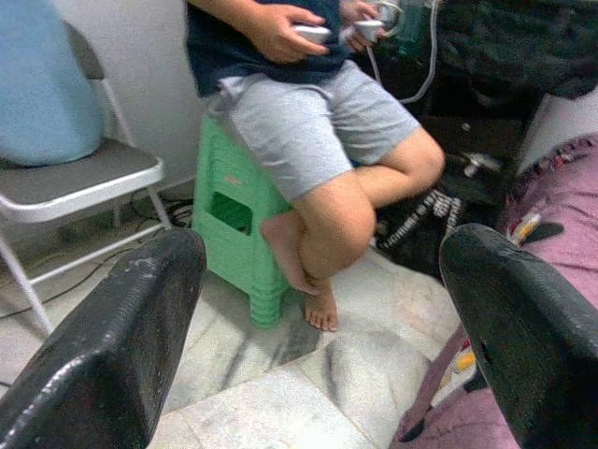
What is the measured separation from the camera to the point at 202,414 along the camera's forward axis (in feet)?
2.796

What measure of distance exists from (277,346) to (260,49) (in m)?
0.726

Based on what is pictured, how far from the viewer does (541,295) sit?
6.5cm

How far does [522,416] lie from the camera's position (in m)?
0.070

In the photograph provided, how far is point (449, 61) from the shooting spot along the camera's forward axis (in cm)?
113.5

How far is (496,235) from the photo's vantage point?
9.2 cm

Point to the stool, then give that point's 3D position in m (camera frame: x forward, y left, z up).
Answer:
[238,220], at (1.034, 0.171, 0.008)

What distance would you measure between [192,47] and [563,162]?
47.07 inches

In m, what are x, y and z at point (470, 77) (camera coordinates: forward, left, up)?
(1.121, -0.496, 0.429)

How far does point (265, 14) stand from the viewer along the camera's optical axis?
698mm

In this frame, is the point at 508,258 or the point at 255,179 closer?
the point at 508,258

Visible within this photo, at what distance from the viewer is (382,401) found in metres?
0.927

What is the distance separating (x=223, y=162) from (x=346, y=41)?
1.385 feet

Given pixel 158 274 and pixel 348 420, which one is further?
pixel 348 420

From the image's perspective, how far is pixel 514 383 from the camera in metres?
0.072

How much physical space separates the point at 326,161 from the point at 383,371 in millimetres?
592

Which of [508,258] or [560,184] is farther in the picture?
[560,184]

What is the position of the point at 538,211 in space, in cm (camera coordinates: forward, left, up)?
(102.6, -63.9, 3.0)
